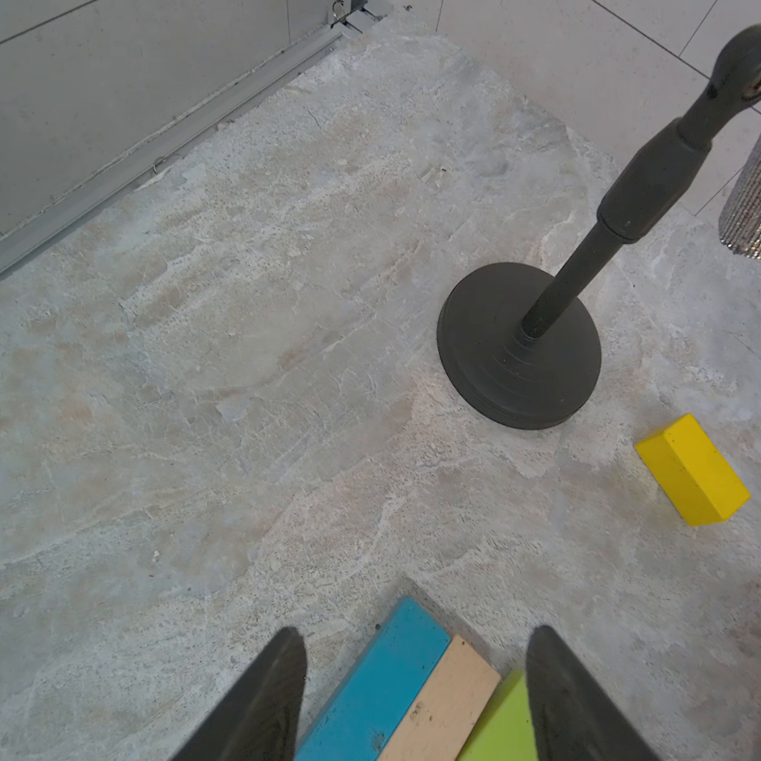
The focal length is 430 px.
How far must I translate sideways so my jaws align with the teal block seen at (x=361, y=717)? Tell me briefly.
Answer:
Probably 25 mm left.
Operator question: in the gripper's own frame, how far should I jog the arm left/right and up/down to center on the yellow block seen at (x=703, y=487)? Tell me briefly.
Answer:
Move the gripper 165 mm right and 67 mm down.
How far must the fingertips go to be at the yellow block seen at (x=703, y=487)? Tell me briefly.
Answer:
The yellow block seen at (x=703, y=487) is 224 mm away.
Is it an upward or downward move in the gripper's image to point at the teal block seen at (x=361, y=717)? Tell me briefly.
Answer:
I'd say down.
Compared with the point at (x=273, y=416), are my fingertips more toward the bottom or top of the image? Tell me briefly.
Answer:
The fingertips are closer to the bottom edge than the point at (x=273, y=416).
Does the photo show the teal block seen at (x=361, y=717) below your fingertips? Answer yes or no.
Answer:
Yes.
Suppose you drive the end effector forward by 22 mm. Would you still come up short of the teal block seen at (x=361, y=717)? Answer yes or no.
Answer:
Yes.
